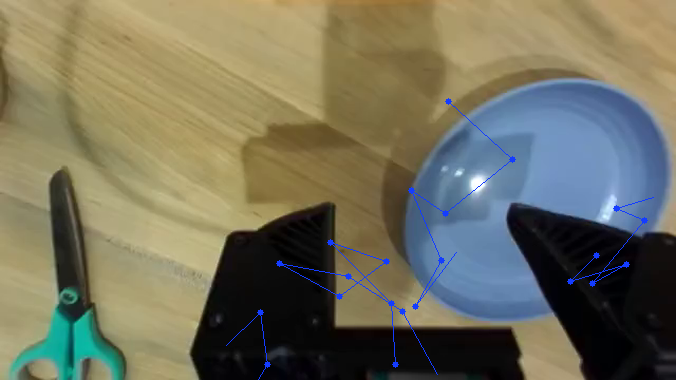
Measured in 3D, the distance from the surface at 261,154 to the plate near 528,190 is 7 in.
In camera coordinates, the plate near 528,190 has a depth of 11 in.
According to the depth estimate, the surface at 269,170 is 10 in from the camera.
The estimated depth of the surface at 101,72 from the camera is 9 in.
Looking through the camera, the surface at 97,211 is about 10 in away.
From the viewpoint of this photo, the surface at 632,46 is 9 in away.
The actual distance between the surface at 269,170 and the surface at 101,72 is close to 4 in.
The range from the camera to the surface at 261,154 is 10 in.
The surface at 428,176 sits 10 in from the camera.
